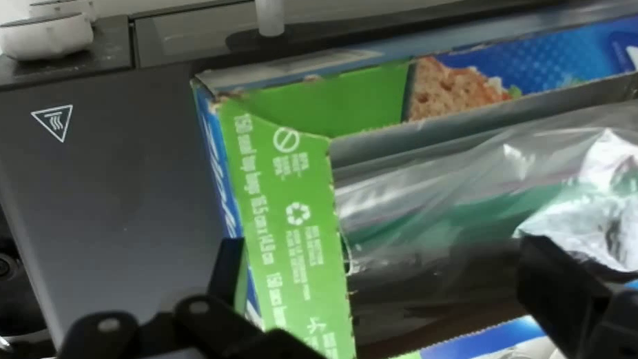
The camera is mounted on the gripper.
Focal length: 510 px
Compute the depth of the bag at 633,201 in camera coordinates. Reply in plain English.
The range from the camera to the bag at 633,201 is 20.7cm.
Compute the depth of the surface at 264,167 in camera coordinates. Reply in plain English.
The range from the camera to the surface at 264,167 is 15.8cm.
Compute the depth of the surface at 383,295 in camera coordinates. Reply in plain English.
The range from the camera to the surface at 383,295 is 20.6cm.
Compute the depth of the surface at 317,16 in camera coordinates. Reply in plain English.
The range from the camera to the surface at 317,16 is 26.8cm.
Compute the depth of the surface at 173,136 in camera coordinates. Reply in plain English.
The range from the camera to the surface at 173,136 is 22.2cm.
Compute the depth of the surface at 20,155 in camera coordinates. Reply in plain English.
The range from the camera to the surface at 20,155 is 20.6cm.
